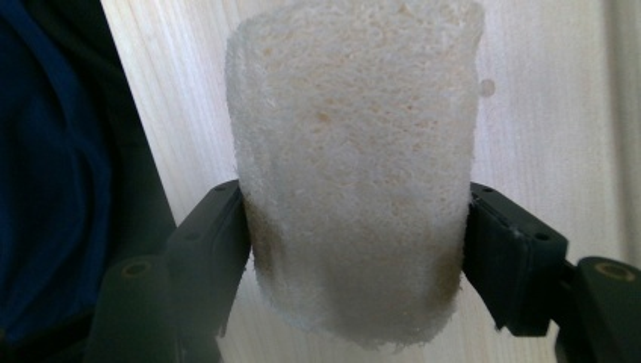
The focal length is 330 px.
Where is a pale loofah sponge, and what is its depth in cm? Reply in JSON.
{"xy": [353, 165], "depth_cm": 6.7}
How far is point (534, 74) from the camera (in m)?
0.12
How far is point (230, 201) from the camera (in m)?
0.09
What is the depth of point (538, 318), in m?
0.07
